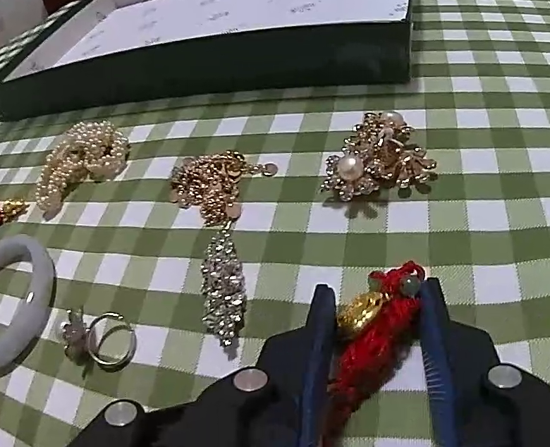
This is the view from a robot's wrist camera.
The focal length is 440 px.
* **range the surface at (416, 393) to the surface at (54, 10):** 92 inches.
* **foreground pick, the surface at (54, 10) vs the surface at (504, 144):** The surface at (504, 144).
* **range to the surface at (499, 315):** 5 inches.
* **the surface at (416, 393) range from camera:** 4 inches.
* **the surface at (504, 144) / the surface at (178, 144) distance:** 6 inches.
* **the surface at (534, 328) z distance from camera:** 4 inches.
